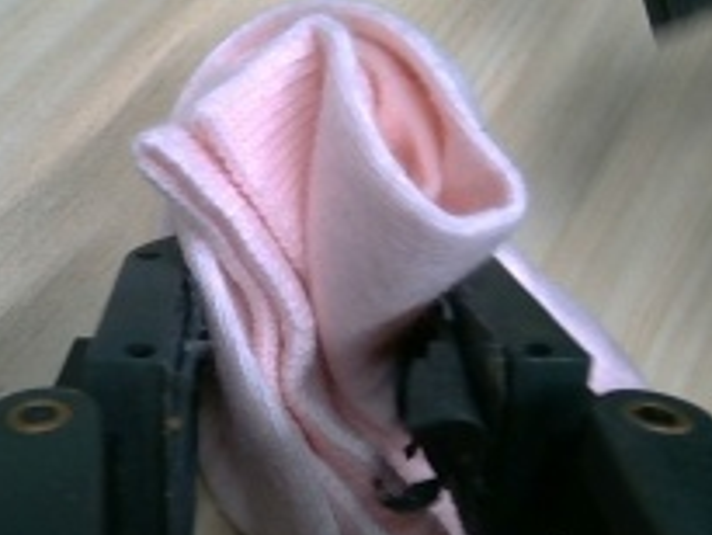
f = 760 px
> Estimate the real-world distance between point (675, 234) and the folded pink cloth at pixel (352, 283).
11.0 centimeters.
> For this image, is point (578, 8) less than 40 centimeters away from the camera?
Yes.
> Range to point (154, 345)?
6.9 centimeters.
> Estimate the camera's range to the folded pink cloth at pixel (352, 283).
8.0 centimeters.
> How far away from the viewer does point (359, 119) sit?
7.8 centimeters.
